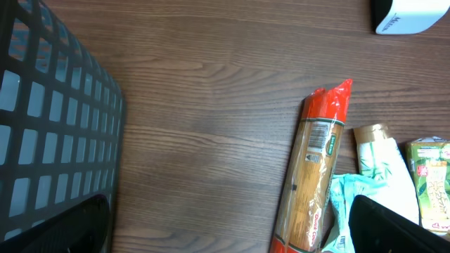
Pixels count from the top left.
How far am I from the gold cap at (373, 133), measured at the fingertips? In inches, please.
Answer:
13.2
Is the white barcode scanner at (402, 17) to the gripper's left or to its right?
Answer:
right
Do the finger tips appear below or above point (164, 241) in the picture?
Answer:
above
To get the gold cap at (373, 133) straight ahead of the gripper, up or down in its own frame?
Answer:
down
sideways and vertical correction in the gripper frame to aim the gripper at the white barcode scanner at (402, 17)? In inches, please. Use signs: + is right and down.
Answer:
(11.0, -2.8)
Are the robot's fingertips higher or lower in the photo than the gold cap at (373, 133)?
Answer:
lower
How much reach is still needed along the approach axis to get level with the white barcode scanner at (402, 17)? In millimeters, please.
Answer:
328
